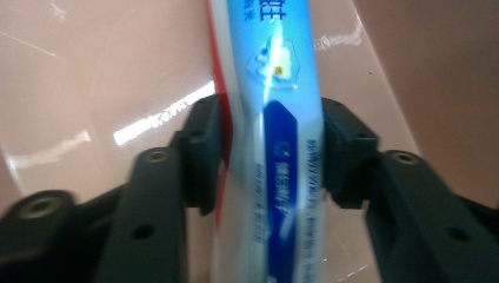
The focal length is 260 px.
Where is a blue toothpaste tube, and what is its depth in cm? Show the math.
Location: (268, 238)
Edges: (231, 141), (321, 140)
Apparent size = sqrt((321 - 231)^2 + (141 - 140)^2) = 90 px
Real size: about 3.3 cm
Depth = focal length * real size / apparent size = 260 * 3.3 / 90 = 9.5 cm
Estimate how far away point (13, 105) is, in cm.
14.0
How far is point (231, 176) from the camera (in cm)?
9.9
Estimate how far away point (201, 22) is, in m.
0.15
